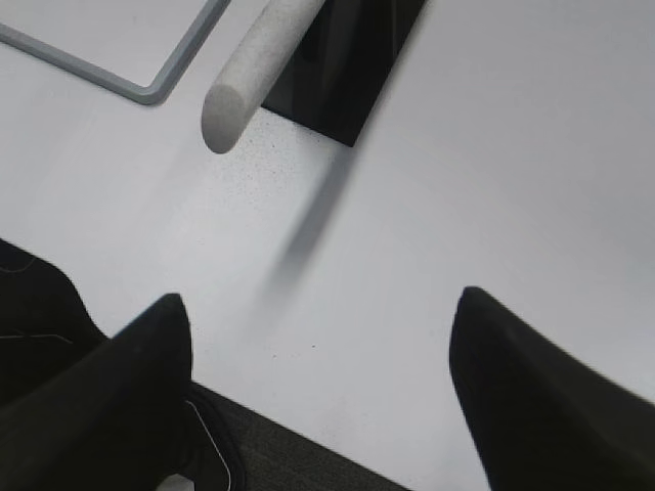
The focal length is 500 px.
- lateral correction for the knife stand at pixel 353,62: right
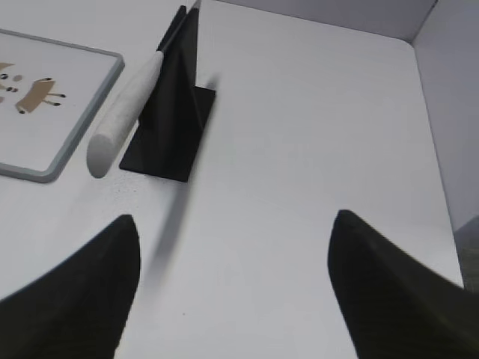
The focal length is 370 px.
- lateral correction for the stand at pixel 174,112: left
